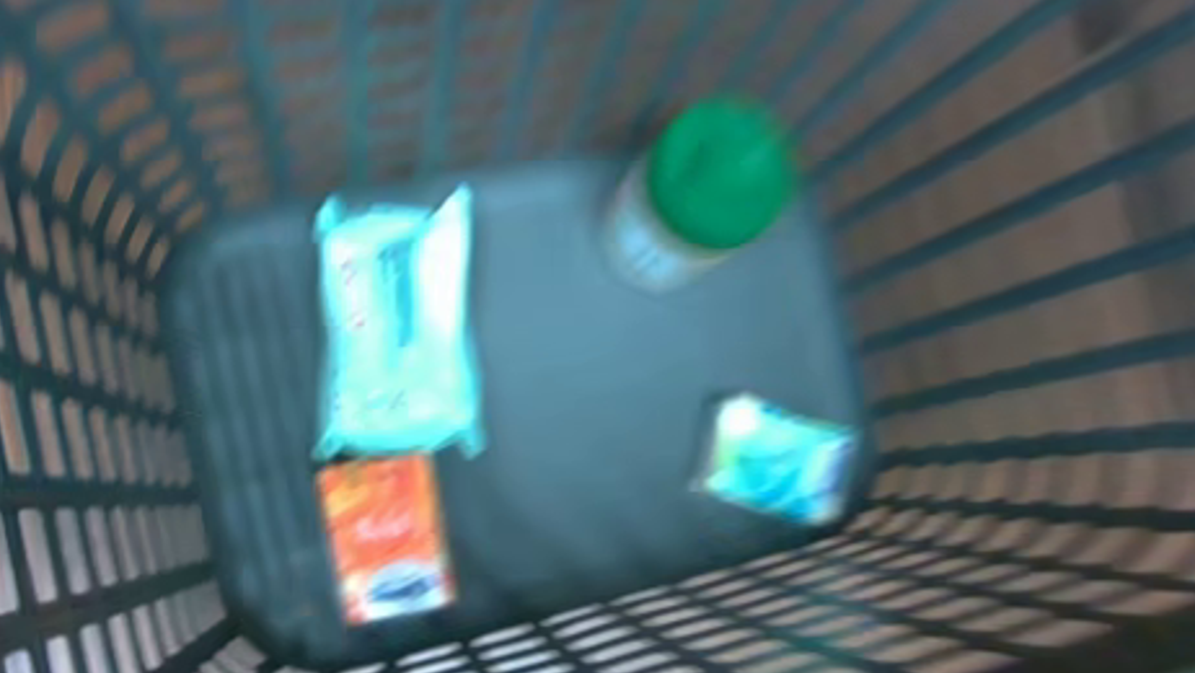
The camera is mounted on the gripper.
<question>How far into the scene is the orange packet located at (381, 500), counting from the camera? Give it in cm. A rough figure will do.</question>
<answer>About 40 cm</answer>
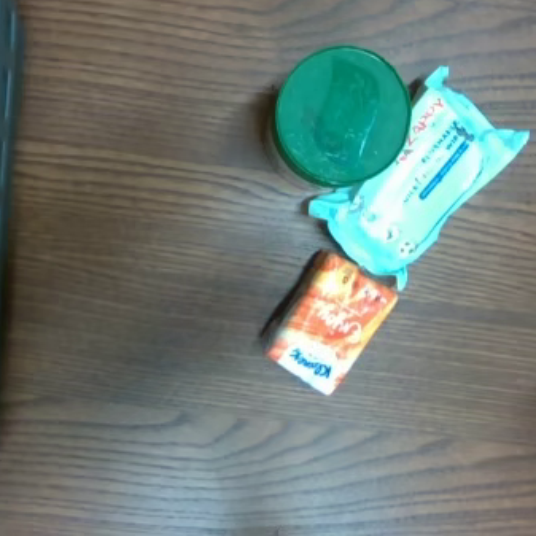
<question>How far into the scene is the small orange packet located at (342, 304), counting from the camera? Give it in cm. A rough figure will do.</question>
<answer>About 31 cm</answer>
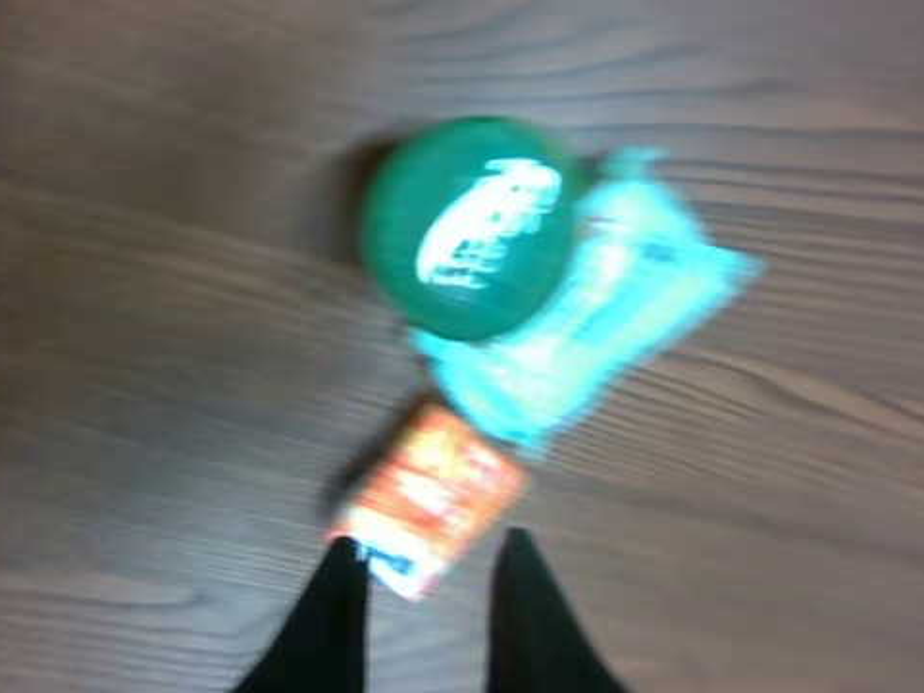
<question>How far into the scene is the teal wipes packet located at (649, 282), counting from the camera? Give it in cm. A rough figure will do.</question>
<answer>About 25 cm</answer>
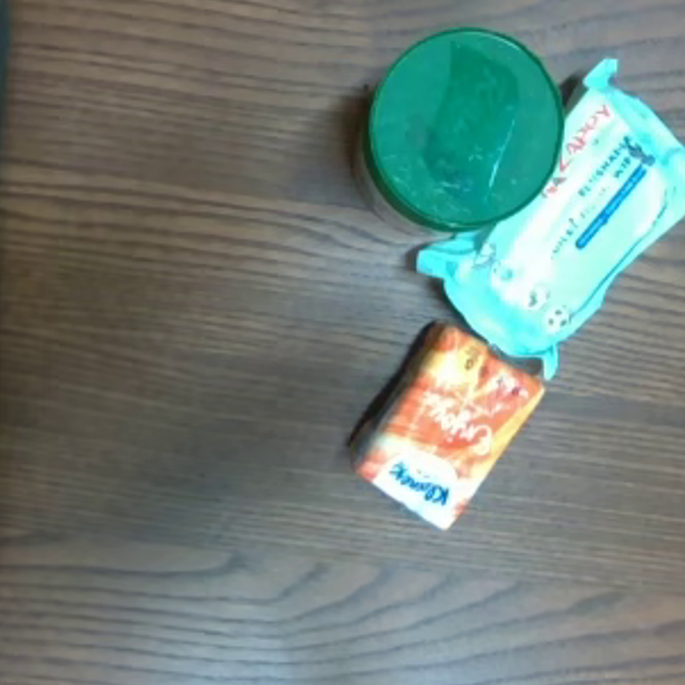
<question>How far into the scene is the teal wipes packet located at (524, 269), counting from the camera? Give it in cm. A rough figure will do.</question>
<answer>About 31 cm</answer>
